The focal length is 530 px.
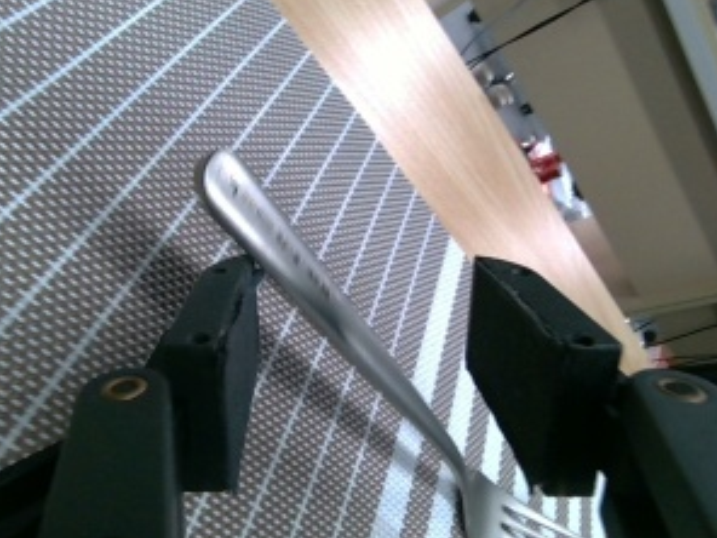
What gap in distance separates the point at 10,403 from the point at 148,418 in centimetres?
4.3

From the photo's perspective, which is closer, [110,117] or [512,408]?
[512,408]

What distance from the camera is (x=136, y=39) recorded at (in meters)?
0.125

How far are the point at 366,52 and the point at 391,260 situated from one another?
89 millimetres

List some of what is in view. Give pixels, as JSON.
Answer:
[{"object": "silver fork", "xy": [316, 294]}]

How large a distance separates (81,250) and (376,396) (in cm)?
9.1

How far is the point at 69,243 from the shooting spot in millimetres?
99

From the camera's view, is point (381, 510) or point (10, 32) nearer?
point (10, 32)

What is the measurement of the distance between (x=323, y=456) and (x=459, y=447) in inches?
2.52

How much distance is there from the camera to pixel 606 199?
1.659 meters

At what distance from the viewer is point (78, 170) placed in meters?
0.104

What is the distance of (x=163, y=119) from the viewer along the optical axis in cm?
12.4

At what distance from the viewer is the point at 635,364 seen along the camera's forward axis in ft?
1.189

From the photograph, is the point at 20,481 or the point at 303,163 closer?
the point at 20,481

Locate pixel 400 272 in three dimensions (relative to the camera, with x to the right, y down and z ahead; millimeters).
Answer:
(14, 1, 183)

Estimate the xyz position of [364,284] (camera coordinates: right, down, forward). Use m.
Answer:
(0.002, 0.005, 0.166)

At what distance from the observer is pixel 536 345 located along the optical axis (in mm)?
81

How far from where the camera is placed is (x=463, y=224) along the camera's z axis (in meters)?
0.231
